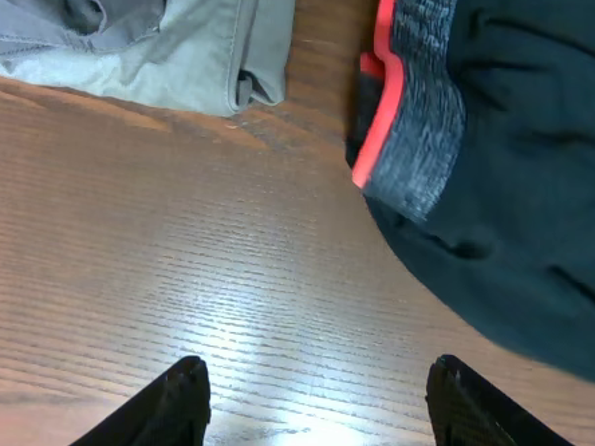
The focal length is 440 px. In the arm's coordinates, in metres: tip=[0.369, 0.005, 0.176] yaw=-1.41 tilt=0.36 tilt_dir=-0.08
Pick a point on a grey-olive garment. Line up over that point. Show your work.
Grey-olive garment: pixel (170, 44)
Spot straight below the gripper: (293, 243)
Offset right in the picture ≈ -0.067 m
Offset up in the picture ≈ 0.112 m
Picture right, in the arm's axes = (cos(yaw), sin(yaw)) = (cos(-1.41), sin(-1.41)) = (0.160, -0.987)
Picture up, in the arm's axes = (-sin(yaw), cos(yaw)) = (0.987, 0.160)
Move = offset right * picture right + offset up * picture up = -0.067 * (0.160, -0.987) + 0.112 * (0.987, 0.160) = (0.100, 0.084) m
New position = tip + move = (0.369, 0.005) + (0.100, 0.084) = (0.469, 0.089) m
Distance to move = sqrt(0.100^2 + 0.084^2) = 0.131 m
Lined up to begin with (within 0.02 m)? 0.131 >= 0.02, so no
